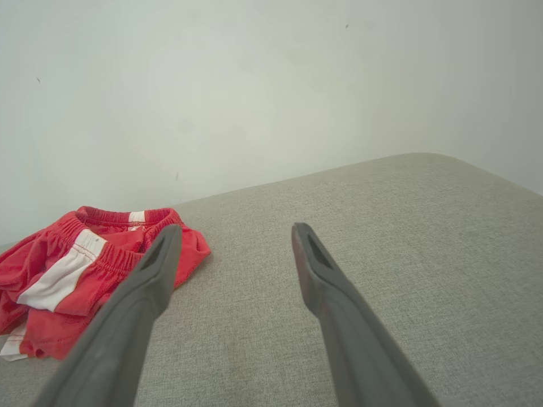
**Which lies at a shorter distance from the camera: the surface at (413,183) or the surface at (197,91)?**
The surface at (413,183).

**How much is the distance from the surface at (122,366) to the crumpled shorts at pixel (3,299)?**
23.8 centimeters.

**Would you say the surface at (122,366) or the crumpled shorts at pixel (3,299) is farther from the camera?**
The crumpled shorts at pixel (3,299).

**Any idea how far the surface at (309,219) is from the surface at (418,208)?**
11.6 centimeters.

**camera distance: the surface at (309,219) less than the surface at (445,113)?**
Yep.

**From the camera, how far is the surface at (418,208)?**
30.8 centimeters.

**What's the distance between the surface at (445,113) and the surface at (413,183)?**
32.2 centimeters.

**How far apart, point to point, are the surface at (197,91) and the surface at (418,204)?**
42.3 centimeters.

